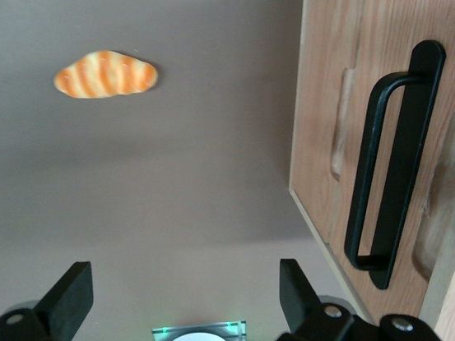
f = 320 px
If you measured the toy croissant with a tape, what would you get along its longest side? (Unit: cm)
14 centimeters
